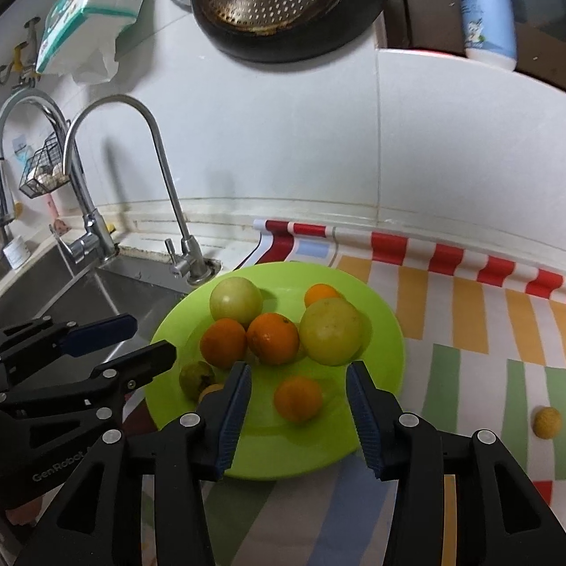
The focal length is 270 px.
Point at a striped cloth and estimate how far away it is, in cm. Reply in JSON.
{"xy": [502, 338], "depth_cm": 21.2}
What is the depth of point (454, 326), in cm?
23.2
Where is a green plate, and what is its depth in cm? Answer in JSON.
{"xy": [276, 448], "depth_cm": 15.7}
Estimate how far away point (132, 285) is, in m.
0.375
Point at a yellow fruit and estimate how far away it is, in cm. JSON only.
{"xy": [330, 326], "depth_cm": 19.3}
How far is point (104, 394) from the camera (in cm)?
9.0
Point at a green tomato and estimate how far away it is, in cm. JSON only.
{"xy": [236, 298], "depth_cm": 23.1}
